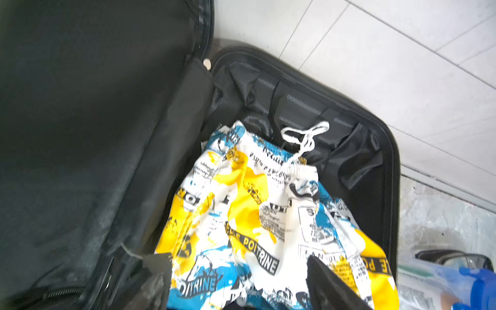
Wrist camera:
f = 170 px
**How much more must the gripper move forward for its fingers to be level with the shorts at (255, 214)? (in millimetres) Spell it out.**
one hundred seventeen millimetres

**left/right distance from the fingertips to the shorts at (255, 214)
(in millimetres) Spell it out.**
right: twenty-two millimetres

